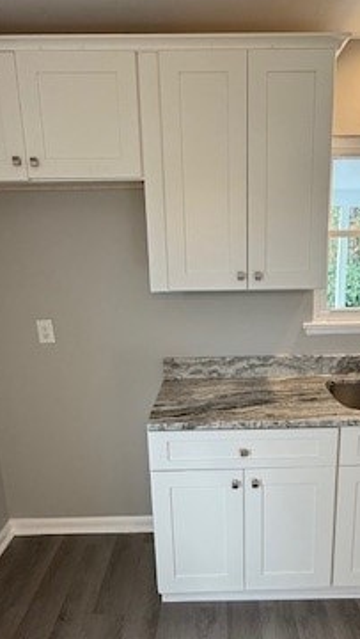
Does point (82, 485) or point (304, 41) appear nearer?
point (304, 41)

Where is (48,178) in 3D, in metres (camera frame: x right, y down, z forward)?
(-0.51, -0.55, 1.97)

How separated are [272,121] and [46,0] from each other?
0.92 m

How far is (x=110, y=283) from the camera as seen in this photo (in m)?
2.33

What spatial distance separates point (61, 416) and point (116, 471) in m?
0.42

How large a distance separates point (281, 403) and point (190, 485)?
514 mm

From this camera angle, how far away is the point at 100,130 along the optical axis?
1933 mm

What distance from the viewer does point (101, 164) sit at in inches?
76.8

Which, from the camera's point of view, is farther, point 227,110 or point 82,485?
point 82,485

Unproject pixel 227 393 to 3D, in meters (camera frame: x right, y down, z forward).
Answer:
(0.23, 0.35, 2.08)

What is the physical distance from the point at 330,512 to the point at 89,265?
159 cm

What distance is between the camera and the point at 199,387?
218 centimetres

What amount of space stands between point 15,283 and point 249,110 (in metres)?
1.35

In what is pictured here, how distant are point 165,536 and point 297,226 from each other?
1.42 m

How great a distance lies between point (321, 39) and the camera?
1.83m

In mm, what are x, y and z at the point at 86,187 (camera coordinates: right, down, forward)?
(-427, -598, 2272)

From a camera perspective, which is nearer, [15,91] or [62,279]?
[15,91]

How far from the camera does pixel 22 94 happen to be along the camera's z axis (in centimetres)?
193

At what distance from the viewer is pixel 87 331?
2381 millimetres

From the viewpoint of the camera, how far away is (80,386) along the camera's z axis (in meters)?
2.43

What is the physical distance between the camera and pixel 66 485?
2505 millimetres
